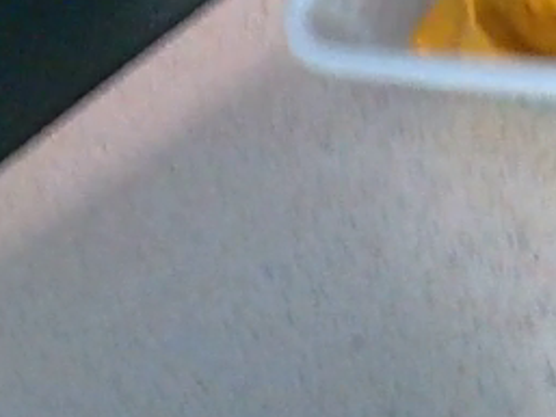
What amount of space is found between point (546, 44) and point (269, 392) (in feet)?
0.779

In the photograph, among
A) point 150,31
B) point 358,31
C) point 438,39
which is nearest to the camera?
point 438,39

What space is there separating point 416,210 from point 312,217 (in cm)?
6.5

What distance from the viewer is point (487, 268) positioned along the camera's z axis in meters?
0.447

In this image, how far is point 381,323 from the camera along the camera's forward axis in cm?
46.8

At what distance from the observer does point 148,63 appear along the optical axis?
2.079 feet

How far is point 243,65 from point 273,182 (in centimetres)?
9.6

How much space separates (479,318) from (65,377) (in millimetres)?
288

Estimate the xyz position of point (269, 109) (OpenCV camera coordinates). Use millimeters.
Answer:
(-7, -65, 558)

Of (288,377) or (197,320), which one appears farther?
(197,320)

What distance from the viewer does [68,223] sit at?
0.623 metres

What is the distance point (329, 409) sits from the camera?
466mm

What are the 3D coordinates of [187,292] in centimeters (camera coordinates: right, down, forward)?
(-5.9, 5.4, 54.4)

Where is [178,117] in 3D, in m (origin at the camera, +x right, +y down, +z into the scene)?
(-0.071, -0.065, 0.599)

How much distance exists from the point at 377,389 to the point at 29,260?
30.5cm

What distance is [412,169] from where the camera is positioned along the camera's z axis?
0.489 metres

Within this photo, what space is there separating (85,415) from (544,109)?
341mm

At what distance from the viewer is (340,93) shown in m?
0.531

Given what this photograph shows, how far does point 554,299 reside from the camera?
42.5cm

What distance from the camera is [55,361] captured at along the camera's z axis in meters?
0.584

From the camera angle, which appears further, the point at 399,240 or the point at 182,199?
the point at 182,199

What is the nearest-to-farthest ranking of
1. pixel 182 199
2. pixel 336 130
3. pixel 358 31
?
1. pixel 358 31
2. pixel 336 130
3. pixel 182 199

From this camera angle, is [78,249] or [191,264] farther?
[78,249]
